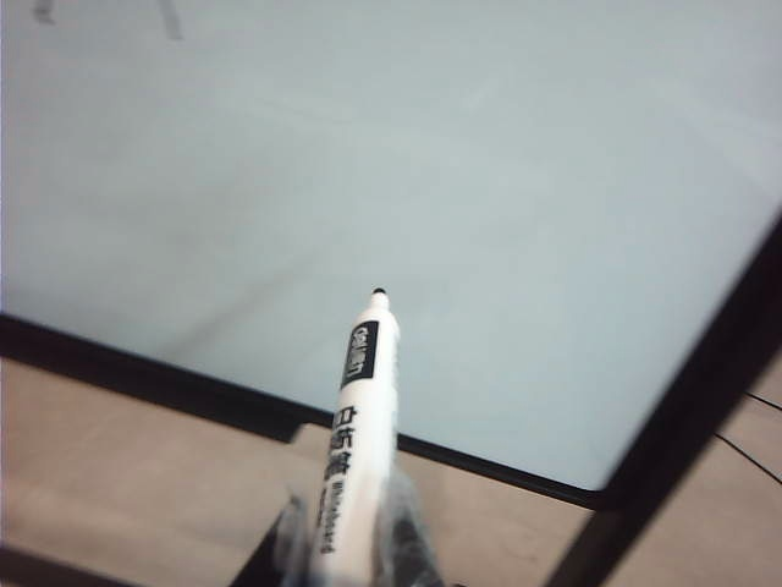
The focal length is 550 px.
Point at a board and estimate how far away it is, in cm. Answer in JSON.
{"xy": [428, 184], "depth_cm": 29.7}
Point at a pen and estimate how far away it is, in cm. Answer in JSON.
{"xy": [357, 428], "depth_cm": 11.4}
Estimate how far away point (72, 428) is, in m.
1.172
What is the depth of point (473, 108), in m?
0.274
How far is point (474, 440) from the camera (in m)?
0.379
